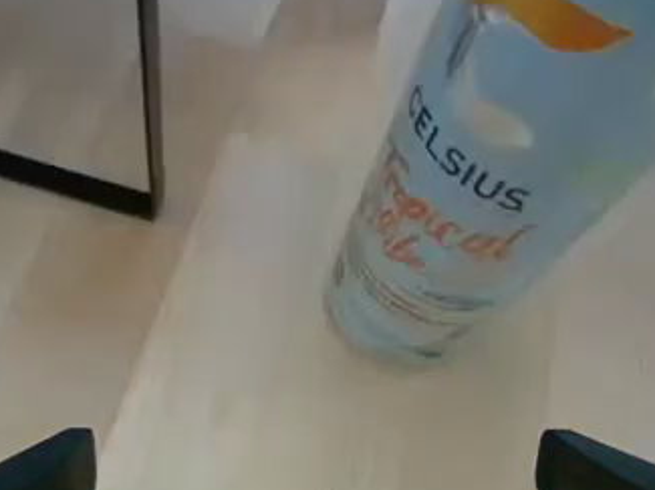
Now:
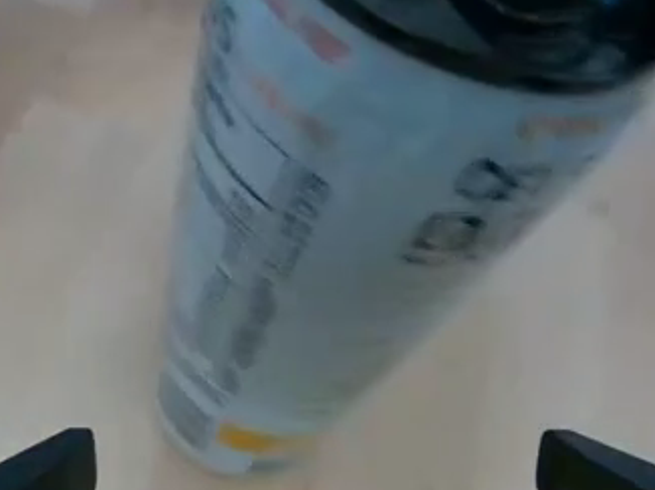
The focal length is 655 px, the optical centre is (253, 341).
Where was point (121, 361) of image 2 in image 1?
[352, 377]
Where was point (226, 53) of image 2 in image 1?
moved
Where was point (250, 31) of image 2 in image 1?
moved
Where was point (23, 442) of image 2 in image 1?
[281, 456]
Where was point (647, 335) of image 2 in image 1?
out of view
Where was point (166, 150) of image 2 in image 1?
[356, 174]
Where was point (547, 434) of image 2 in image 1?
on the gripper
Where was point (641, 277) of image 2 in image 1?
out of view
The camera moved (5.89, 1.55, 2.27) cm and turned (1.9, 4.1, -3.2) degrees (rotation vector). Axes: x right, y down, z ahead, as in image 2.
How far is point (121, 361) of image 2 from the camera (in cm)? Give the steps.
In image 1: (352, 377)
Lens distortion: small
With the camera's turn undone = (352, 377) rotated by (-1.9, -4.1, 3.2) degrees = (302, 403)
Parallax in x = 302 - 121 = 181 px
Pixels from centre = 302 - 253 = 49 px
Depth = (focal length * move right - pixels from centre * move ahead) / parallax = (655 * 5.89 - 49 * 2.27) / 181 = (3857.95 - 111.23) / 181 = 3746.72 / 181 = 20.7 cm
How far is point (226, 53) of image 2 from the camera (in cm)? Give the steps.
In image 1: it moved, so can't triangulate
Depth by eye: about 7.4 cm
